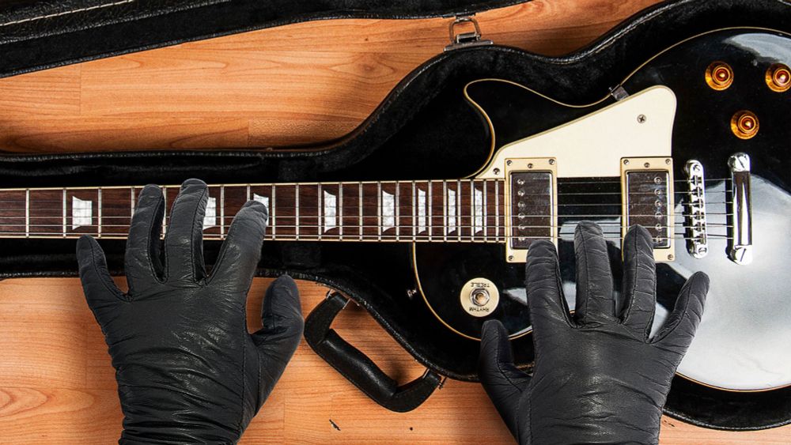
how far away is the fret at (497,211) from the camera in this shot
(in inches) 23.8 in
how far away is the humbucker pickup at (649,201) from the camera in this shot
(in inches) 23.3 in
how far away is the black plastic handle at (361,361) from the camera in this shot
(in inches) 25.5 in
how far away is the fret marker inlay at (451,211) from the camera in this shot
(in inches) 24.1 in
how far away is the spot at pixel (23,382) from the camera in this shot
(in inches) 27.9 in
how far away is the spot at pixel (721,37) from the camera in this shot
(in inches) 23.4 in
